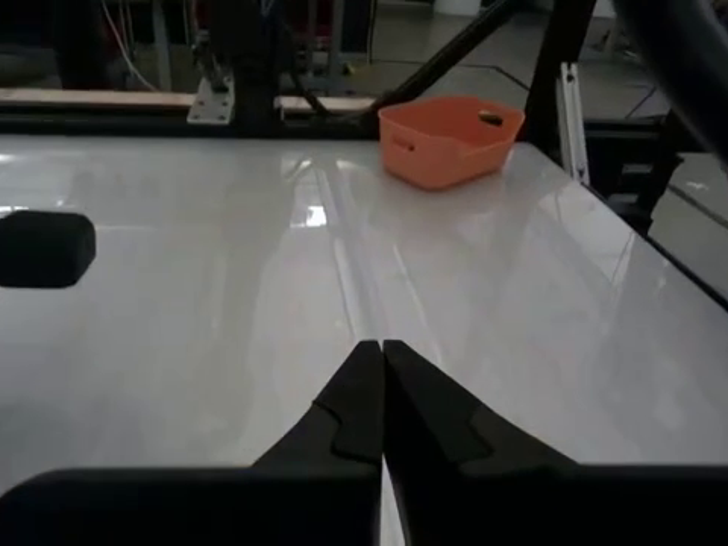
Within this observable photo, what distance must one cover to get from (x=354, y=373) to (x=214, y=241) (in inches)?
13.41

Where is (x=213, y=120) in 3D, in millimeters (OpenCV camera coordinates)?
(-182, -184, 582)

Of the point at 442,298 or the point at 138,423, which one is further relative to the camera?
the point at 442,298

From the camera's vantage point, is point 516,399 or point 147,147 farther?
point 147,147

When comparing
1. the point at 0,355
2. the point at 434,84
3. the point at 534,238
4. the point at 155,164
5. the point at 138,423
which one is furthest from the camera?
the point at 434,84

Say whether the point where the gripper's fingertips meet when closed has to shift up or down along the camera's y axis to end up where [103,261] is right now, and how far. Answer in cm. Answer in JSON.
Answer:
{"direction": "up", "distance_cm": 2.9}

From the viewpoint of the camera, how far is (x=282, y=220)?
1.443 ft

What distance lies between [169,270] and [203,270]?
1.02 inches

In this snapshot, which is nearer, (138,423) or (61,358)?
(138,423)

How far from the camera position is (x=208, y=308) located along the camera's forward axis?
333 millimetres

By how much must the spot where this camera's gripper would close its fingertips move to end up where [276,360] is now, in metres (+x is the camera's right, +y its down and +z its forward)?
(-0.058, 0.034, 0.190)

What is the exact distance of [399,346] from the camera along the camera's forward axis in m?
0.102

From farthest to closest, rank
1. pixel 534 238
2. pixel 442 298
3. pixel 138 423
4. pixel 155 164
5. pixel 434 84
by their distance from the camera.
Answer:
pixel 434 84 → pixel 155 164 → pixel 534 238 → pixel 442 298 → pixel 138 423

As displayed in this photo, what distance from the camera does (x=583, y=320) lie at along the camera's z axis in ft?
1.198

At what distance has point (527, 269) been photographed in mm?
413

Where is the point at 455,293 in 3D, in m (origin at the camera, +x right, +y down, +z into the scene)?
(0.069, 0.015, 0.375)

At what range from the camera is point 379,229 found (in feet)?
1.456

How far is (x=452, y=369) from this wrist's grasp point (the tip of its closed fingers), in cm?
21.0

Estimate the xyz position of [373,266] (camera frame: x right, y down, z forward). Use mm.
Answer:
(7, -5, 395)

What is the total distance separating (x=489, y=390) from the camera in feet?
0.978

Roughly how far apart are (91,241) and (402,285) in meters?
0.224

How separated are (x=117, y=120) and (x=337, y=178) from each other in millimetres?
277

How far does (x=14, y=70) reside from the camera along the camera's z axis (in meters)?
2.873

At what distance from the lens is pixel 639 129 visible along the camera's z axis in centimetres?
70.8

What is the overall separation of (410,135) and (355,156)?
9.9cm

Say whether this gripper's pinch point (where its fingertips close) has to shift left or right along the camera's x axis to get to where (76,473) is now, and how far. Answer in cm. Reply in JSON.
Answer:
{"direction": "left", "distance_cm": 2.5}

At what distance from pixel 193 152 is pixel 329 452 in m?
0.542
